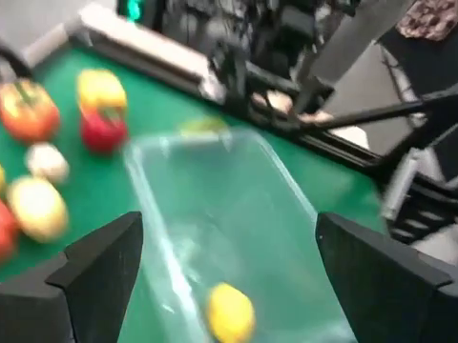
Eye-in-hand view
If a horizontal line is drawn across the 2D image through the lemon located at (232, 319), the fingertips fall above it.
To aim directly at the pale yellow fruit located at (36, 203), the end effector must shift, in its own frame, down.
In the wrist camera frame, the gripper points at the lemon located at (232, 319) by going down.
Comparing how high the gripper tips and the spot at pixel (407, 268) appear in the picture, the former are higher.
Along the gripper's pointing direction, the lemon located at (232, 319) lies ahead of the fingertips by 0.183 meters.
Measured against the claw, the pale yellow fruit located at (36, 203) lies left.
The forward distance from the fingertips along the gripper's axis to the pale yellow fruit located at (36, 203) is 0.225 meters.
